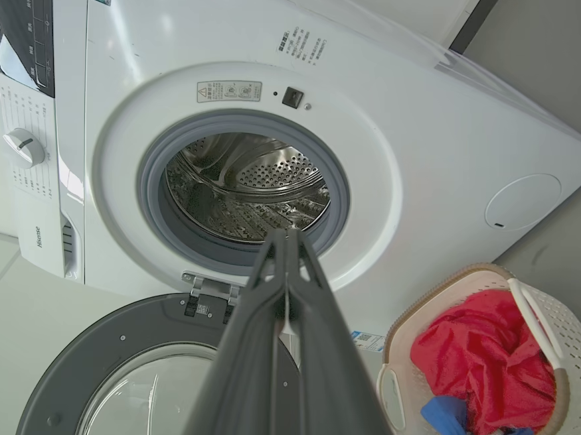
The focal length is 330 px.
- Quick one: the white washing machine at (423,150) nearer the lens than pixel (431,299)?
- Yes
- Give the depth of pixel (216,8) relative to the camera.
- Looks like 0.336 m.
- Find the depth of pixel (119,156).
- Roughly 0.461 m from the viewpoint.
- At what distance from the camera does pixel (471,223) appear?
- Approximately 0.532 m.
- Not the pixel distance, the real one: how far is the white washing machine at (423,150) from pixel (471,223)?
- I'd say 0.173 m.
